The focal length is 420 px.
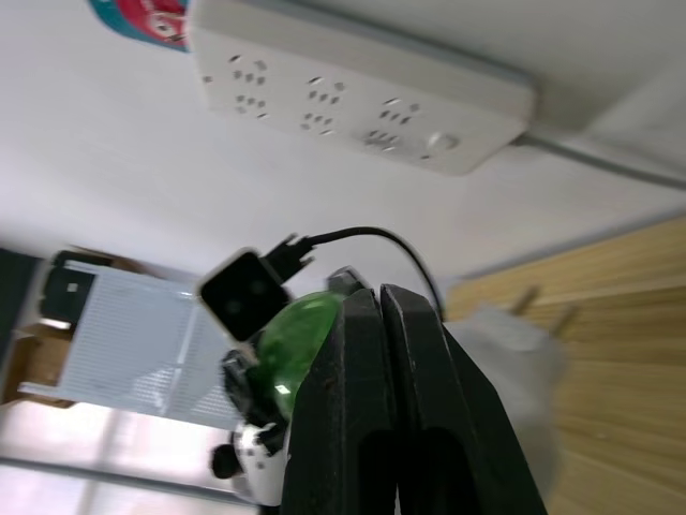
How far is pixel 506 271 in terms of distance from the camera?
556 mm

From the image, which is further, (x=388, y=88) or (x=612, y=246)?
(x=612, y=246)

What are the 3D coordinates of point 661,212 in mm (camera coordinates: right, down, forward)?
(254, -37, 327)

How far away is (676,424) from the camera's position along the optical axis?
28.3cm

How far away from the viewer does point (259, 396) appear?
0.636 ft

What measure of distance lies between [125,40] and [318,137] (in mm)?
137

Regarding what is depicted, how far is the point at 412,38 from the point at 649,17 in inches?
4.00

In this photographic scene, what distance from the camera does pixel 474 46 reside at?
20.8cm

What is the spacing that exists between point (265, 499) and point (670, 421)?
29.1cm

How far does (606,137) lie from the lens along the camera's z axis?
252mm

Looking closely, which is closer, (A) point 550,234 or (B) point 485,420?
(B) point 485,420

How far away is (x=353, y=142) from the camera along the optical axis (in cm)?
26.7

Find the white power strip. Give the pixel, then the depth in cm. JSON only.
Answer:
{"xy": [354, 90], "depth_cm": 21.7}

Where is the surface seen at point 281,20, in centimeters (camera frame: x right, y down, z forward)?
(-2.9, -11.4, 19.7)

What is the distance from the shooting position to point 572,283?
1.378ft

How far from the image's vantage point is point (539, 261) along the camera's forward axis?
485 millimetres

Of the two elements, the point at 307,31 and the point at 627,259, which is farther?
the point at 627,259

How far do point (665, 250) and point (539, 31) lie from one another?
0.228m
